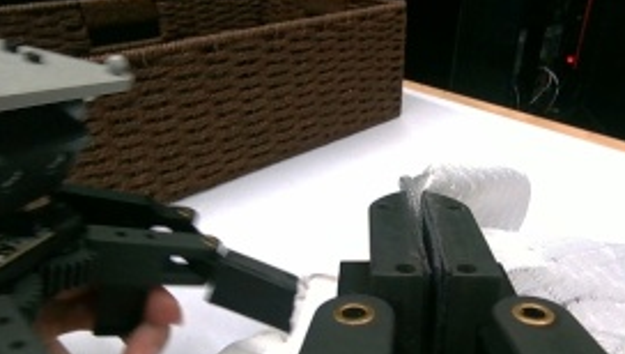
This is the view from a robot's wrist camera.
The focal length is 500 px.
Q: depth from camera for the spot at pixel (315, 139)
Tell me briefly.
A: The z-distance from the camera to the spot at pixel (315, 139) is 0.486 m.
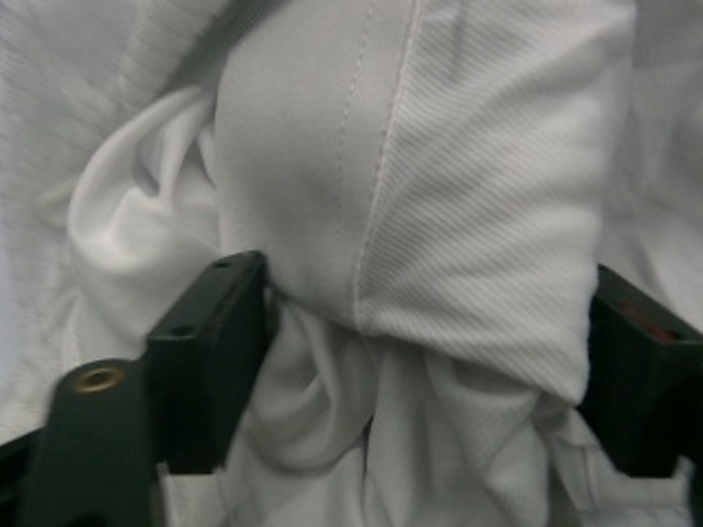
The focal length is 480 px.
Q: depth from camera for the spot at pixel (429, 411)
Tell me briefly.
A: The z-distance from the camera to the spot at pixel (429, 411) is 0.085 m.
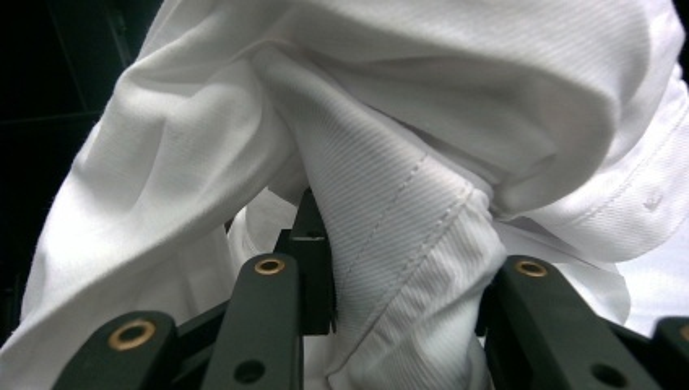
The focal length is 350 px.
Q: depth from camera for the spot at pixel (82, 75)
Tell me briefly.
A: The z-distance from the camera to the spot at pixel (82, 75) is 0.952 m.
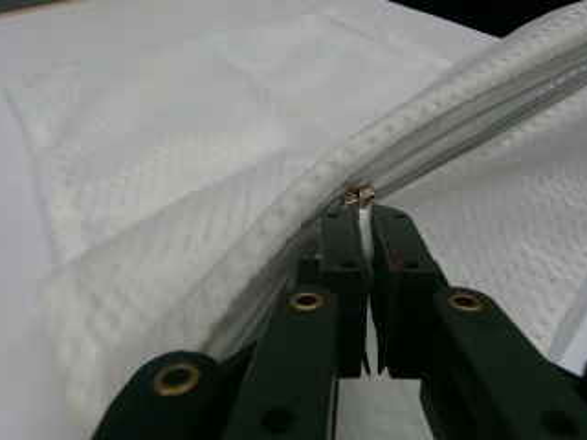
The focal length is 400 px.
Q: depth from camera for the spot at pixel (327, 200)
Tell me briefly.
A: The z-distance from the camera to the spot at pixel (327, 200) is 0.102 m.
